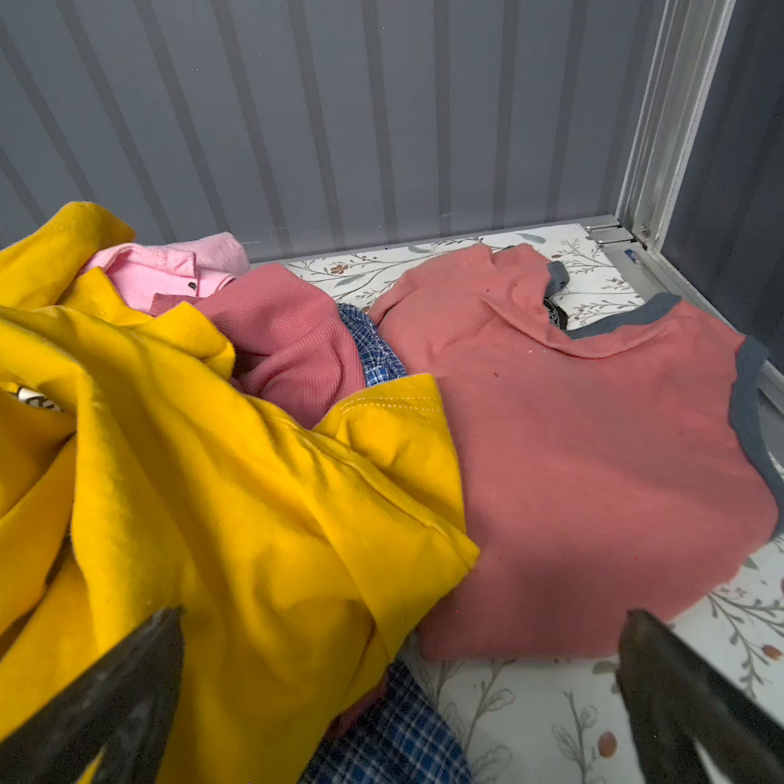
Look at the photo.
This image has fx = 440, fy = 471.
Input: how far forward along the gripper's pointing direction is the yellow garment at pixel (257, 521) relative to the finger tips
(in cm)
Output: 4.5
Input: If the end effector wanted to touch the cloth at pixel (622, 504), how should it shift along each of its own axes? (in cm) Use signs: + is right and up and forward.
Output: [9.7, -4.3, 8.5]
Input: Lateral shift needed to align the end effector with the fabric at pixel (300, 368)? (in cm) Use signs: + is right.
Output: -5.0
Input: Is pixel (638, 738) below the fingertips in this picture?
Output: Yep
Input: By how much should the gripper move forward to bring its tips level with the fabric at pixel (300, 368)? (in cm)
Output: 14.1
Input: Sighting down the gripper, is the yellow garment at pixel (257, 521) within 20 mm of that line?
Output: Nope
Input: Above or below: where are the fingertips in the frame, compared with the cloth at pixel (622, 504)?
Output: Below
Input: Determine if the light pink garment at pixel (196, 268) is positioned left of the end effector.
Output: Yep
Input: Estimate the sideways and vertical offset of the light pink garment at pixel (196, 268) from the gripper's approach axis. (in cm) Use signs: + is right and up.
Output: [-12.5, 2.3]
